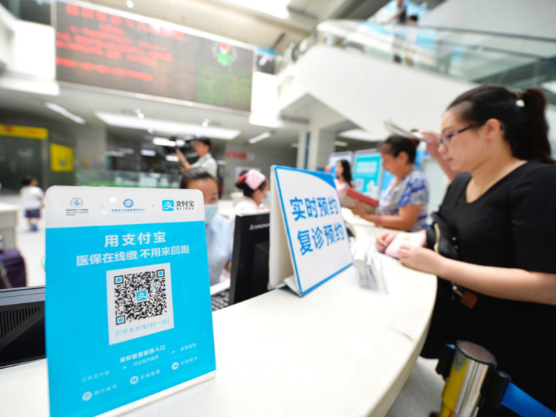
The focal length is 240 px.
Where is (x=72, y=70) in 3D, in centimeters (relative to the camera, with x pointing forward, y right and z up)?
(406, -356, 239)

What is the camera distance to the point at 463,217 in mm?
885

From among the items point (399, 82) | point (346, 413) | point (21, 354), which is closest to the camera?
point (346, 413)

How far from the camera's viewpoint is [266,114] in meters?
6.96

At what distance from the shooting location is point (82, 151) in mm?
9532

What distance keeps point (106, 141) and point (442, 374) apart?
40.0 ft

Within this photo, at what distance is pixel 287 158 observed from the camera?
13041mm

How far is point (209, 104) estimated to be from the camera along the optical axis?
5011mm

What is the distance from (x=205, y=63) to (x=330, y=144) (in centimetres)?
428

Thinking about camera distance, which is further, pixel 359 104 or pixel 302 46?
pixel 302 46

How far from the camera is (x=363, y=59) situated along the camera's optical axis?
4.64 m

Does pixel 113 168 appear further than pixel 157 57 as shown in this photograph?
Yes

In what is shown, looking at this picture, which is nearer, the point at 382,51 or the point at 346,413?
the point at 346,413

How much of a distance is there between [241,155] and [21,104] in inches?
298

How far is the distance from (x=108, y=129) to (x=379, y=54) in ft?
33.2

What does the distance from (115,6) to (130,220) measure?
6.90m

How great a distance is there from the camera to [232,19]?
20.8ft

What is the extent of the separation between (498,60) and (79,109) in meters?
8.97

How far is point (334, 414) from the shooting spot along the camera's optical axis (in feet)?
1.12

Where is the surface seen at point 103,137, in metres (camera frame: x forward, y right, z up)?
(9.55, -7.09, 2.86)

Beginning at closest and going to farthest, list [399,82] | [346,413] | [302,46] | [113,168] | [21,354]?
[346,413] → [21,354] → [399,82] → [302,46] → [113,168]

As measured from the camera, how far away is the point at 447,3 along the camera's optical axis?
5266mm

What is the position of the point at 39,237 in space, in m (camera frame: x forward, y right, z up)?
(4.31, -4.39, -0.53)
